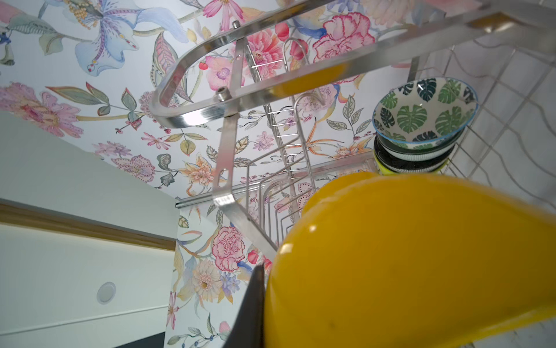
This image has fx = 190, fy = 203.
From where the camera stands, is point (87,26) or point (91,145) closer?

Point (87,26), by the look of it.

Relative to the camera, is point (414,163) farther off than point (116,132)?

no

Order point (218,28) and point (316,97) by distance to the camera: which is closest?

It's point (218,28).

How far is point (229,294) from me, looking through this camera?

Roughly 72.5 centimeters from the viewpoint.

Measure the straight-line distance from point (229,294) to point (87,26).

About 79.9 centimeters apart.

